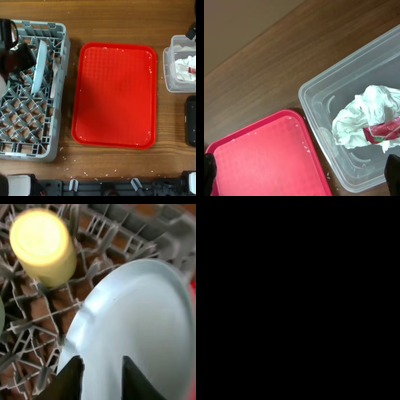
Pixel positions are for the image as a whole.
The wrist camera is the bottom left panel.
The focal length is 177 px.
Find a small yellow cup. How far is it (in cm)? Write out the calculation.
Position in the image: (42, 244)
Opposite edges: (19, 259), (70, 234)
Span in the image = √((70 - 19)² + (259 - 234)²) = 57 px
Real span ≈ 5.6 cm
Depth = focal length · real span / span in the image = 177 · 5.6 / 57 = 17.4 cm
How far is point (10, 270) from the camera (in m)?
0.232
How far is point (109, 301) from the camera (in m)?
0.225
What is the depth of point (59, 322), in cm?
27.7
